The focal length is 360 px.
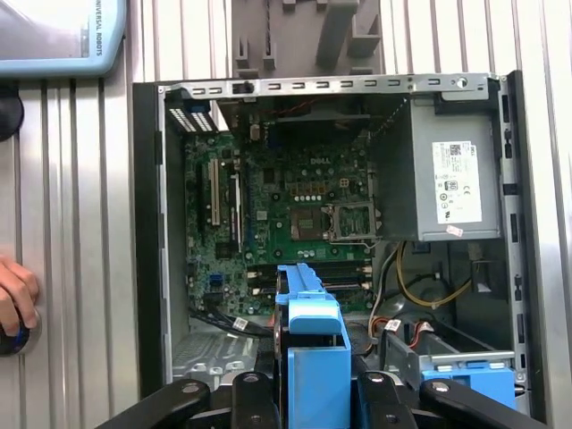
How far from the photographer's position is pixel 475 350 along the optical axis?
1.140 ft

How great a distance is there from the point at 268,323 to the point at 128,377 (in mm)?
216

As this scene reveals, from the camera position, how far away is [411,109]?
1.107ft

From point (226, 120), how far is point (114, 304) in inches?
11.48

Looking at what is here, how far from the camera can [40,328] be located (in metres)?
0.48

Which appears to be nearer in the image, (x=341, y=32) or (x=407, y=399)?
(x=407, y=399)

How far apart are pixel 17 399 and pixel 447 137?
624mm

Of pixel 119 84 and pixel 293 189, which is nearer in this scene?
pixel 293 189

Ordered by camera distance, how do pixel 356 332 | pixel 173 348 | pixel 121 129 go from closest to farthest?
1. pixel 173 348
2. pixel 356 332
3. pixel 121 129

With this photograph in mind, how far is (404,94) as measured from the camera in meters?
0.33

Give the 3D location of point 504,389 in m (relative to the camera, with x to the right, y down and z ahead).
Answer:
(0.198, 0.153, 0.314)

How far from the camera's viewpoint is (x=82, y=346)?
47.9 cm

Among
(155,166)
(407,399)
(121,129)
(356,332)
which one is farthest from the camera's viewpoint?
(121,129)

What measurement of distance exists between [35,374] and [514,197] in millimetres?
617

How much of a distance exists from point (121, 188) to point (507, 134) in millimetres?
462

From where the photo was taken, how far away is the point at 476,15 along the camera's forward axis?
50.9 cm

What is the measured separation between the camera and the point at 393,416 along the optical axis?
0.09 metres

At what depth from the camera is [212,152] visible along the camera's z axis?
47.4 cm

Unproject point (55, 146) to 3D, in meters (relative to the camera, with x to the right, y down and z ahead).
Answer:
(-0.319, -0.101, 0.491)

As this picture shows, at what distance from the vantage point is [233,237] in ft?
1.31

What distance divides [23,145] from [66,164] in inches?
2.64

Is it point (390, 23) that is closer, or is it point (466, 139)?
point (466, 139)

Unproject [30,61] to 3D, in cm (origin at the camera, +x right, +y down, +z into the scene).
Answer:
(-33.4, -20.8, 46.2)
